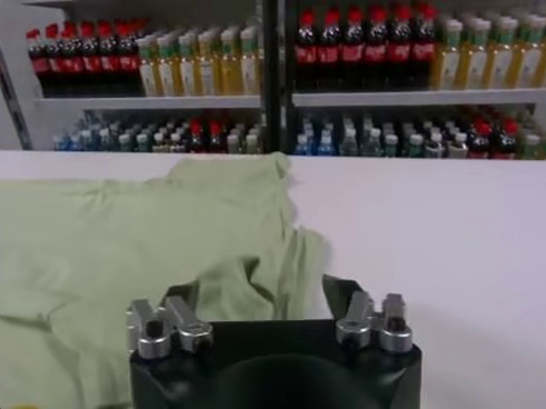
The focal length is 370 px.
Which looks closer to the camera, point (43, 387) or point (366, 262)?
point (43, 387)

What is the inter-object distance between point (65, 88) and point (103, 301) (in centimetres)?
132.1

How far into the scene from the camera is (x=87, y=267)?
0.37m

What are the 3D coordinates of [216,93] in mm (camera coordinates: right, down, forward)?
(-202, -390, 1292)

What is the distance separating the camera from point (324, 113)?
58.52 inches

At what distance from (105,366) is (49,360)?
0.05m

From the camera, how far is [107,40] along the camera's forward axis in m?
1.26

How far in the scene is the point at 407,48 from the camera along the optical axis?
1170 millimetres

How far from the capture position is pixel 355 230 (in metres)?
0.42

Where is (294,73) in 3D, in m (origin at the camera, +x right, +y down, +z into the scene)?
(0.068, -0.429, 1.217)

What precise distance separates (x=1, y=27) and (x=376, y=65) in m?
1.98

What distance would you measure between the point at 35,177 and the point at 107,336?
0.38 meters

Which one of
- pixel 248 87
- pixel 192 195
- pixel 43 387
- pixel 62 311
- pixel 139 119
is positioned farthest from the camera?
pixel 139 119

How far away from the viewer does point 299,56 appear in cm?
120.3

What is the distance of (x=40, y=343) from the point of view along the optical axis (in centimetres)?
28.9

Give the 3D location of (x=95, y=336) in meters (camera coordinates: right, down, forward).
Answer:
(-0.148, 0.109, 0.293)

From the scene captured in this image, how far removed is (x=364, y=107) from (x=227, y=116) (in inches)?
21.47

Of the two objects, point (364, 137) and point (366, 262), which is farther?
point (364, 137)

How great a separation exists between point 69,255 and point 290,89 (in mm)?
973

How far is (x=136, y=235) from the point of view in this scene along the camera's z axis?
415mm

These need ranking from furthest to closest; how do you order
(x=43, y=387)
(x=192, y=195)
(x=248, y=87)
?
(x=248, y=87) > (x=192, y=195) > (x=43, y=387)

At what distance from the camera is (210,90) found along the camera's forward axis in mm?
1287

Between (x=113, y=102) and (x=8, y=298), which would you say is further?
(x=113, y=102)
